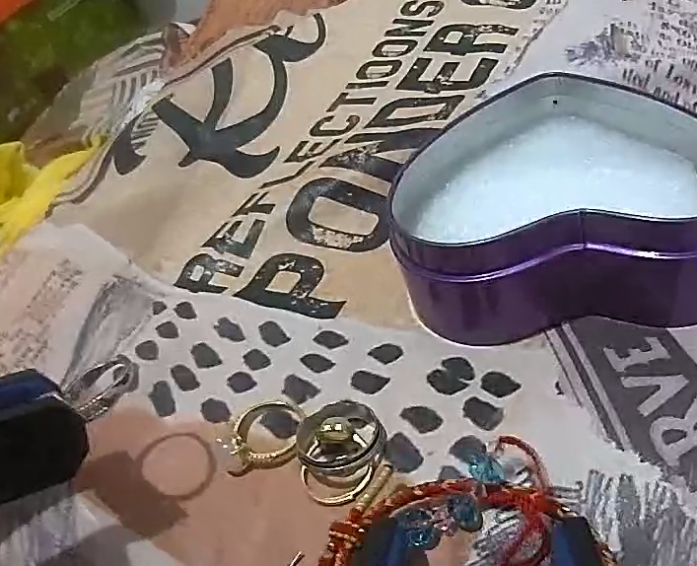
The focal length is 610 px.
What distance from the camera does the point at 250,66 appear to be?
31.4 centimetres

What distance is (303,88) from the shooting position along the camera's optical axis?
29.8 cm

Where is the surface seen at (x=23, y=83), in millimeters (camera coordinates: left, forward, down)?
(870, 1383, -550)

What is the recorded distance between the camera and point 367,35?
311 mm

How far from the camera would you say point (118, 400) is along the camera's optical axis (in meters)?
0.17

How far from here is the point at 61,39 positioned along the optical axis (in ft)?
4.61

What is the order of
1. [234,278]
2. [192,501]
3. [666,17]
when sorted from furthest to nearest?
[666,17], [234,278], [192,501]

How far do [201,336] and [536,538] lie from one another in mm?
123

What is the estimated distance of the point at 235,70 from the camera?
31.4 cm

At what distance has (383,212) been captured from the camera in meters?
0.22

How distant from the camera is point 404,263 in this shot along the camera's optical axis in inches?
6.36

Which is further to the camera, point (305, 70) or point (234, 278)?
point (305, 70)

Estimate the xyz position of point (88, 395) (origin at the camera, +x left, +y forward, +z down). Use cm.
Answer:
(7.9, 16.8, 3.0)

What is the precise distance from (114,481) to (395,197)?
108 millimetres

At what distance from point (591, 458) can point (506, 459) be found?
19mm

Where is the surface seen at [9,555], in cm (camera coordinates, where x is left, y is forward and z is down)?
(8.8, 12.4, 6.1)

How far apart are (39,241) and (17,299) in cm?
3.2

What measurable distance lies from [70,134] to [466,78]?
933 mm

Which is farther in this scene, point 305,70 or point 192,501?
point 305,70

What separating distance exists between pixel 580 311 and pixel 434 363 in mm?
42

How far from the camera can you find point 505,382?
148 millimetres

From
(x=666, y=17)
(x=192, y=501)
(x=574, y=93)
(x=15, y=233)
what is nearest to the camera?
(x=192, y=501)

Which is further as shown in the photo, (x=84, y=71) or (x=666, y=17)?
(x=84, y=71)
